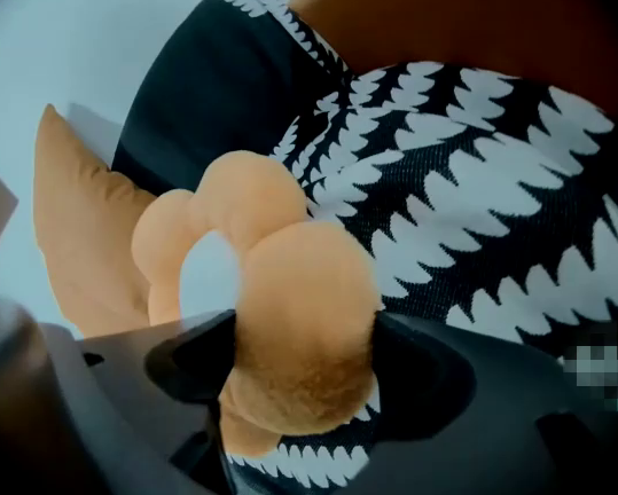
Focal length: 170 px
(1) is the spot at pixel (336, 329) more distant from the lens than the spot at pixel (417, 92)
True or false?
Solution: false
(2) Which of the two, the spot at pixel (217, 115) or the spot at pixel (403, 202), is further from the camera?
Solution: spot at pixel (217, 115)
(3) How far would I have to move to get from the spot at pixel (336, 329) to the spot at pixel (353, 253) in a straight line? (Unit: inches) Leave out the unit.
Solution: 1.5
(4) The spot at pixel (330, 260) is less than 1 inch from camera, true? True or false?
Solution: false
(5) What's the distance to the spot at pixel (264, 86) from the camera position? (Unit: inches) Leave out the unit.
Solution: 7.1
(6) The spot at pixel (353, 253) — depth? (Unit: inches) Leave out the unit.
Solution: 3.5
